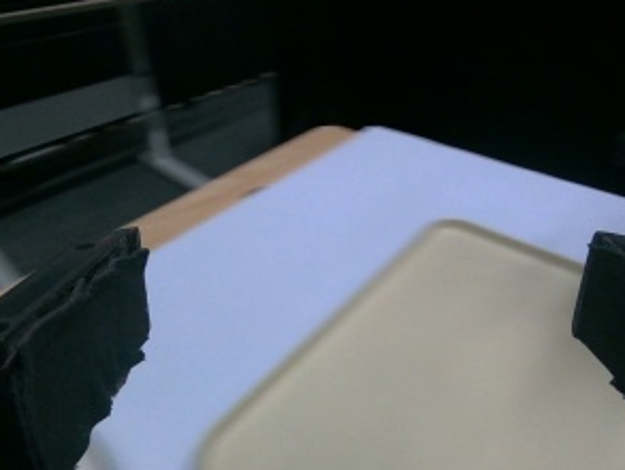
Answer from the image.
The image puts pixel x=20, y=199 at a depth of 1.82 m.
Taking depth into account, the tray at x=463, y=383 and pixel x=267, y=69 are 2.88 m apart.
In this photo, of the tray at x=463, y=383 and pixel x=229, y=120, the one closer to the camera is the tray at x=463, y=383.
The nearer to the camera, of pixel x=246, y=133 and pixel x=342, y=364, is pixel x=342, y=364.
